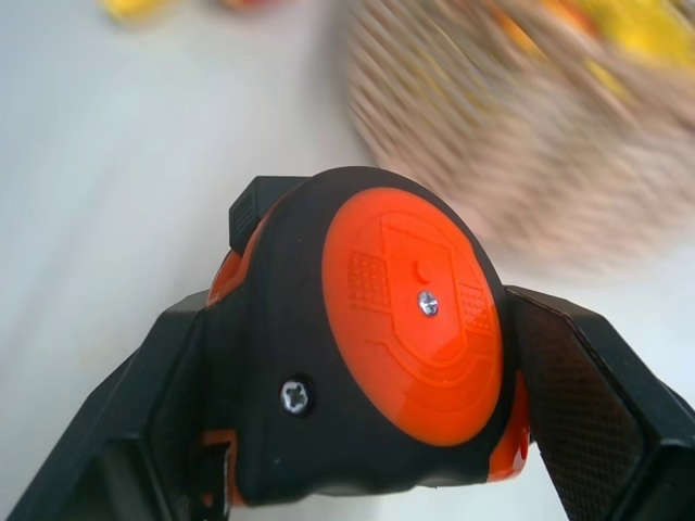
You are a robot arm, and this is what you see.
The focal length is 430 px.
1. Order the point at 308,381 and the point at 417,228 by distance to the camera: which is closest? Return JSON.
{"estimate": "point at 308,381"}
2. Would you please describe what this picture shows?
The picture shows a black gripper holding an orange-and-black tape measure above a white surface, with a blurry woven basket holding yellow and orange items in the background.
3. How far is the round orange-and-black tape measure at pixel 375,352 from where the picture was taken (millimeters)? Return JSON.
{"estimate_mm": 74}
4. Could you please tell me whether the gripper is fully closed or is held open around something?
The gripper is held partly open around an object between its jaws.
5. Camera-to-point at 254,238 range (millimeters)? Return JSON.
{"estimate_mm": 78}
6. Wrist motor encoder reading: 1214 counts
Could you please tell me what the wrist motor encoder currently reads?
It reads 1214 counts.
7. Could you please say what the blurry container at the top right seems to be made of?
It seems to be made of a woven, wicker-like material.
